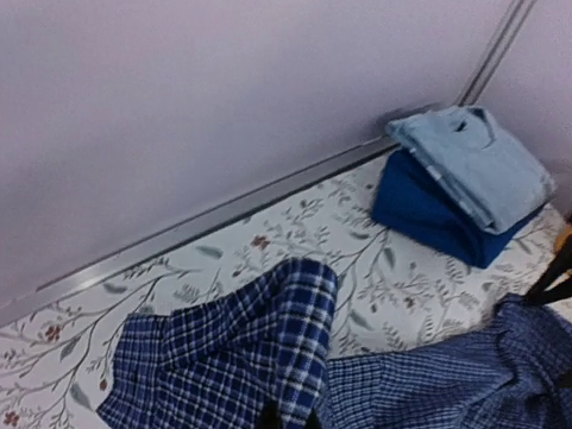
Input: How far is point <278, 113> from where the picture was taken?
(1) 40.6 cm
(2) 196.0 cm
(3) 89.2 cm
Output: 1
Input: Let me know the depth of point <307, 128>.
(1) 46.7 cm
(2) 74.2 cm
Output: 1
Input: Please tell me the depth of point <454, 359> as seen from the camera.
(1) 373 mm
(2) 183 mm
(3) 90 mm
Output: 1
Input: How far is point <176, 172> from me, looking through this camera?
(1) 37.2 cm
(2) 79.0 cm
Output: 1
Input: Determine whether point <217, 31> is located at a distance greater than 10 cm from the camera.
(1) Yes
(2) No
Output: 1
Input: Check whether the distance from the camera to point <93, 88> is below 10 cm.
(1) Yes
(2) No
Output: 2
